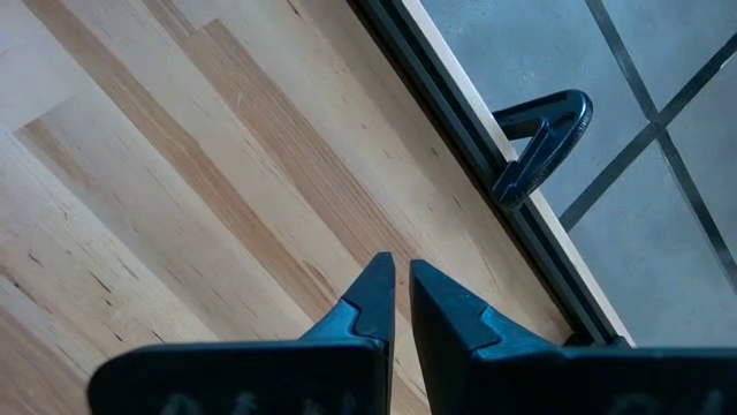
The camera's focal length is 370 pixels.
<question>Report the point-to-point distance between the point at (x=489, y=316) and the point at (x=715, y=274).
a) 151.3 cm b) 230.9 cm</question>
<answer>b</answer>
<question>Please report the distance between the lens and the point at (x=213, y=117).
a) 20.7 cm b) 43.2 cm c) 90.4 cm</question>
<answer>a</answer>
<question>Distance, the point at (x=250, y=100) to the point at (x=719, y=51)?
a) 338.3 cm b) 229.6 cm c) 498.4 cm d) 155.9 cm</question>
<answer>b</answer>
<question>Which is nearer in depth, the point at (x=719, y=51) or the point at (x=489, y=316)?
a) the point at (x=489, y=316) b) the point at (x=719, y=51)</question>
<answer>a</answer>
